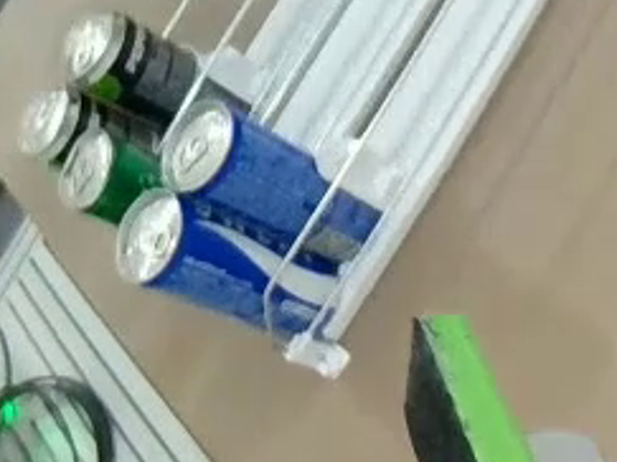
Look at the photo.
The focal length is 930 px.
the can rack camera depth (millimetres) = 596
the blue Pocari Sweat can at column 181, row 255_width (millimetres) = 43
